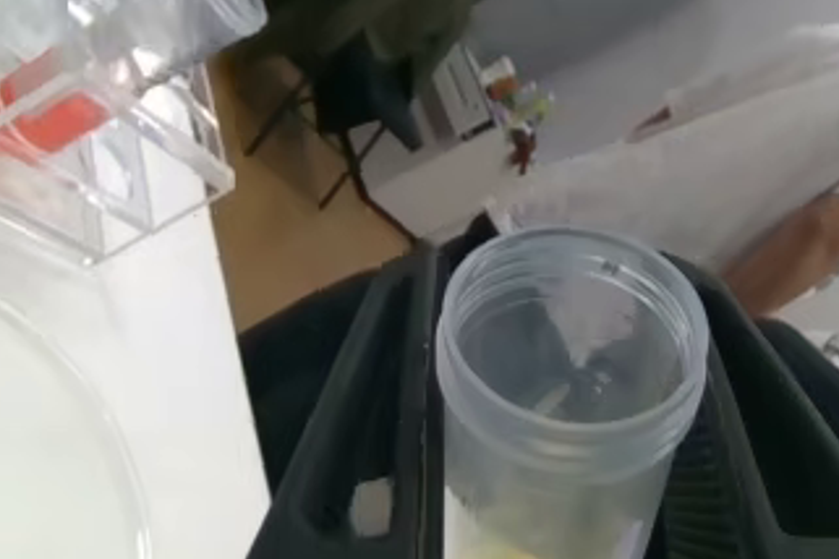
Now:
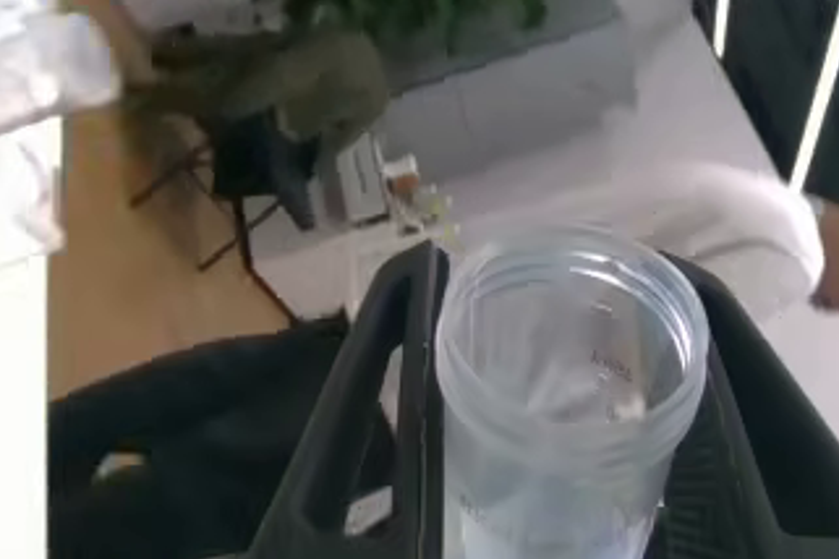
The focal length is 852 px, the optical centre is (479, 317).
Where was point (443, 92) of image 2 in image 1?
out of view
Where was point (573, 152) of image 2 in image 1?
[673, 24]
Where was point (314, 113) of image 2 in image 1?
[404, 32]
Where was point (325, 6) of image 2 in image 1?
out of view
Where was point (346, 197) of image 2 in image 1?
[448, 111]
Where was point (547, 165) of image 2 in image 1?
[647, 43]
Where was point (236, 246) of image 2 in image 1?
[349, 178]
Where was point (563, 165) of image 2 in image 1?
[664, 40]
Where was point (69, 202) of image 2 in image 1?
hidden
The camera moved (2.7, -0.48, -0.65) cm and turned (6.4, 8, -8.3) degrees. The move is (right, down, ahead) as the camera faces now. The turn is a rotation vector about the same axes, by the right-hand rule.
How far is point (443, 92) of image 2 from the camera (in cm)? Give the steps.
Same point in image 1: out of view, so can't triangulate
Estimated depth ≈ 331.1 cm
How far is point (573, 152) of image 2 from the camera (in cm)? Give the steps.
Same point in image 1: (673, 24)
Lens distortion: small
Without the rotation = (673, 24) rotated by (-6.4, -8, 8.3) degrees = (579, 153)
Parallax in x = 579 - 573 = 6 px, too small to triangulate
Estimated depth ≈ 382.3 cm
